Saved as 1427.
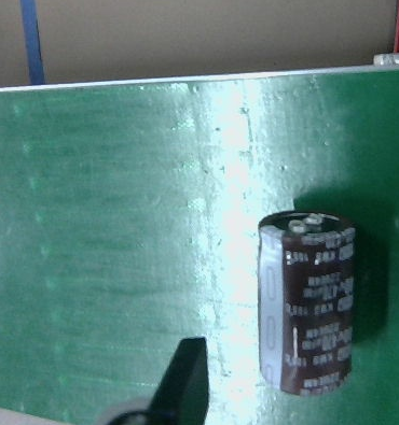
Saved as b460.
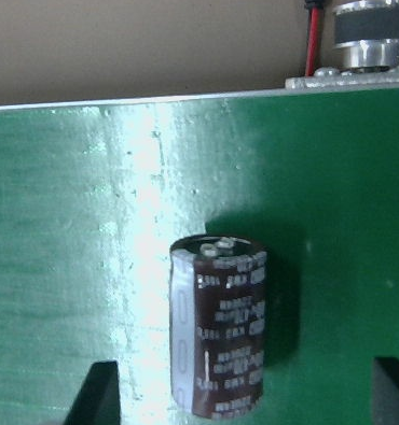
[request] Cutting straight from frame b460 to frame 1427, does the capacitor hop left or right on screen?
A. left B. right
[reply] B. right
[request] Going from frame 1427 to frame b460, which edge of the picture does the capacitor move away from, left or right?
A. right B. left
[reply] A. right
